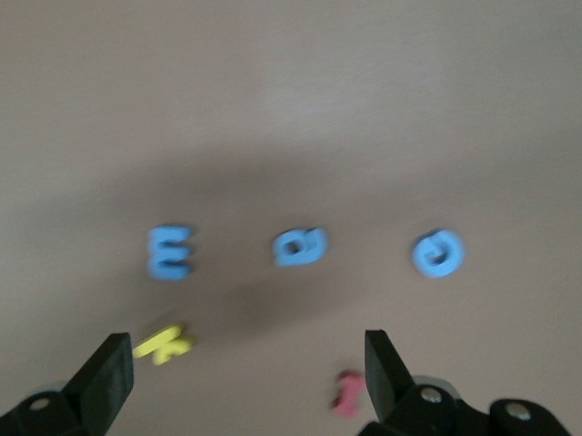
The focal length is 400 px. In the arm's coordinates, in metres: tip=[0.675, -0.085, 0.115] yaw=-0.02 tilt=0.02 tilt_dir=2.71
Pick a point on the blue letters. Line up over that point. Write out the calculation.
Blue letters: at (299, 248)
Going straight down, the gripper lands at: (261, 257)
Gap right in the picture ≈ 0.027 m
Gap up in the picture ≈ 0.008 m
Picture right, in the arm's axes = (cos(yaw), sin(yaw)) = (cos(-0.02), sin(-0.02)) = (1.000, -0.020)
Picture up, in the arm's axes = (-sin(yaw), cos(yaw)) = (0.020, 1.000)
Move = gap right × picture right + gap up × picture up = 0.027 × (1.000, -0.020) + 0.008 × (0.020, 1.000) = (0.027, 0.007) m
New position = tip + move = (0.675, -0.085) + (0.027, 0.007) = (0.702, -0.078) m
Length of the move = √(0.027² + 0.007²) = 0.028 m
Lined up before the move (within 0.02 m)? 0.028 ≥ 0.02, so no
